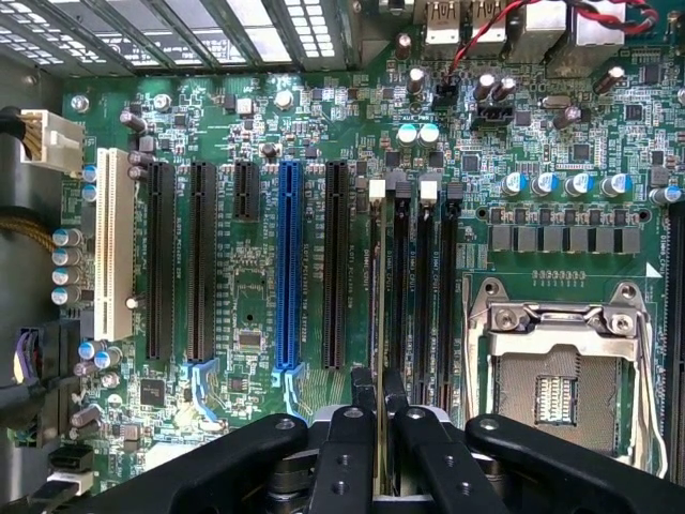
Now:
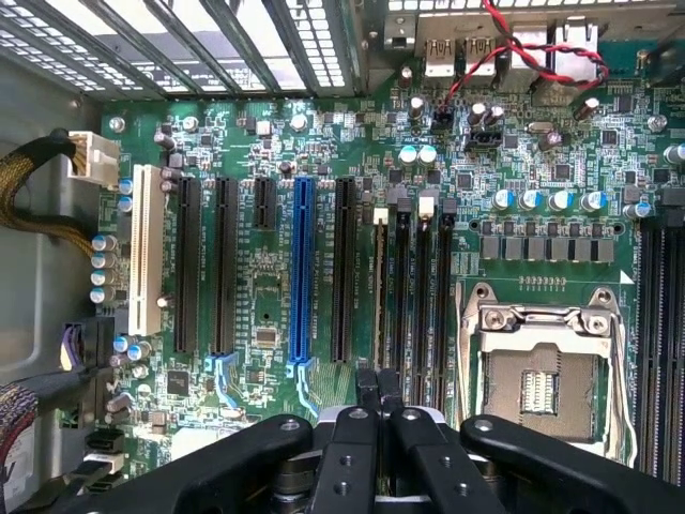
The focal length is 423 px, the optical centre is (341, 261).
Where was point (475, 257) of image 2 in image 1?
[483, 249]
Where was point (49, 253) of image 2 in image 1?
[2, 249]
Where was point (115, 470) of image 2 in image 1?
[82, 491]
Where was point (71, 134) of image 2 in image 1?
[23, 112]
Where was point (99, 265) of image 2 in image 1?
[61, 262]
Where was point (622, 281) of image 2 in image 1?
[648, 274]
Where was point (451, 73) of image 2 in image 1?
[455, 39]
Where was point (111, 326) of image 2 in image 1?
[76, 330]
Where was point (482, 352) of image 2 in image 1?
[491, 356]
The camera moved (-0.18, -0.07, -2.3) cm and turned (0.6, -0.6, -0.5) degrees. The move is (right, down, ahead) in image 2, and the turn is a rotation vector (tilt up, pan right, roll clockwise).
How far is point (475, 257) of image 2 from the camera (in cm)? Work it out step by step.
Match in image 1: (483, 249)
Lens distortion: small
Without the rotation = (483, 249) rotated by (-0.6, 0.6, 0.5) degrees = (488, 255)
Parallax in x = 488 - 475 = 13 px
Pixels from centre = 488 - 341 = 147 px
Depth = (focal length × move right - pixels from centre × move ahead) / parallax = (423 × (-0.18) - 147 × (-2.3)) / 13 = (-76.14 - (-338.1)) / 13 = 261.96 / 13 = 20.2 cm
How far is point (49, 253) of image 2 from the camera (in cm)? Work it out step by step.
Match in image 1: (2, 249)
Lens distortion: small
Without the rotation = (2, 249) rotated by (-0.6, 0.6, 0.5) degrees = (9, 251)
Parallax in x = 9 - 49 = -40 px
Pixels from centre = 9 - 341 = -332 px
Depth = (focal length × move right - pixels from centre × move ahead) / parallax = (423 × (-0.18) - (-332) × (-2.3)) / (-40) = (-76.14 - 763.6) / (-40) = -839.74 / (-40) = 21.0 cm
